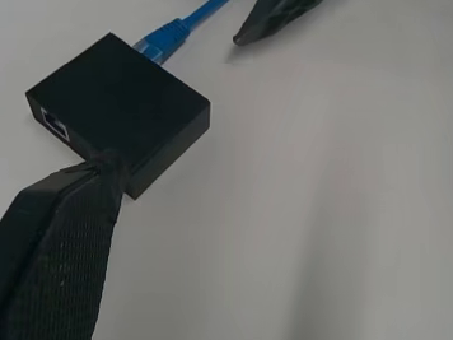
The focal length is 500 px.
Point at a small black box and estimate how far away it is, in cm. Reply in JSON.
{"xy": [110, 99], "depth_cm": 18.9}
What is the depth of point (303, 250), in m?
0.182
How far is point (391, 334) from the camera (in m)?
0.168
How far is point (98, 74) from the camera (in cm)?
19.6
